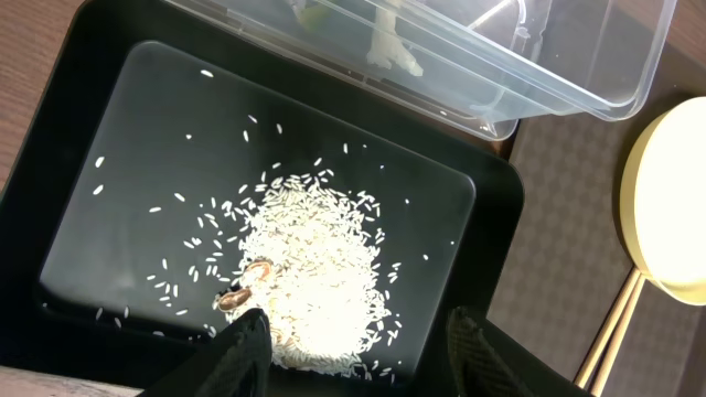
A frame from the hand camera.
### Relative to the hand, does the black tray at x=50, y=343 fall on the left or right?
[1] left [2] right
1

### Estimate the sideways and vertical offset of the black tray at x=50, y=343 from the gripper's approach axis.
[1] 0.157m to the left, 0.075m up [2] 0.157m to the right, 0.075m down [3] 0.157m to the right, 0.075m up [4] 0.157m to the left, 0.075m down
4

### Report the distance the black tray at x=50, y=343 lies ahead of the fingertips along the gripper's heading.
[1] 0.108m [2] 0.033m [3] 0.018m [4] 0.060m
4

